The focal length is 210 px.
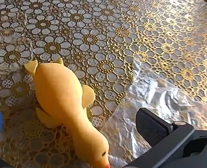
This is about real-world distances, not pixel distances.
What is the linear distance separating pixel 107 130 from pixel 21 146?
78 millimetres

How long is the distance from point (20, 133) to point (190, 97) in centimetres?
18.2

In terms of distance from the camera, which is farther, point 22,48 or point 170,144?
point 22,48

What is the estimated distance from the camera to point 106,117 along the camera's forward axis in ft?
0.663

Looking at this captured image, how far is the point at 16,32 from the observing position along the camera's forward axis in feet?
0.805

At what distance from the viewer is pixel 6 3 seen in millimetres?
277

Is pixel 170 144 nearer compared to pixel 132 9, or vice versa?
pixel 170 144

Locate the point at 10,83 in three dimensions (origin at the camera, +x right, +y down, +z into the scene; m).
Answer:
(-0.096, 0.001, 0.204)

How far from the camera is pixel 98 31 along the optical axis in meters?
0.270

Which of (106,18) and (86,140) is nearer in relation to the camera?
(86,140)

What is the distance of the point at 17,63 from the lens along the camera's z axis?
21.9cm

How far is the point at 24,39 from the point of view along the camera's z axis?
0.791 ft

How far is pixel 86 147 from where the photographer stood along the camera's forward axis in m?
0.160

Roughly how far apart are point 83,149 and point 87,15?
7.67 inches

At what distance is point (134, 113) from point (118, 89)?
35 mm

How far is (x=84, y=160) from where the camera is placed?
0.165 metres

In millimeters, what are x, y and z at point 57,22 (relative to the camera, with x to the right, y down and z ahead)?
(-61, -82, 267)

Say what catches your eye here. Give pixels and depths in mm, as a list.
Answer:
- round table [99, 7]: 304 mm
- yellow plush duck [66, 100]: 172 mm
